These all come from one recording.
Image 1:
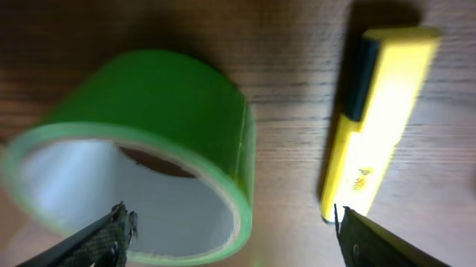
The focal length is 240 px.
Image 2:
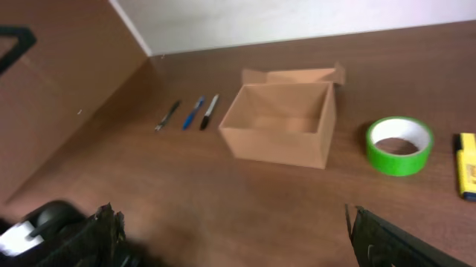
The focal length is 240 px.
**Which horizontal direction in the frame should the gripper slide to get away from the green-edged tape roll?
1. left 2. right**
1

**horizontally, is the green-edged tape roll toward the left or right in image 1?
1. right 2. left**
2

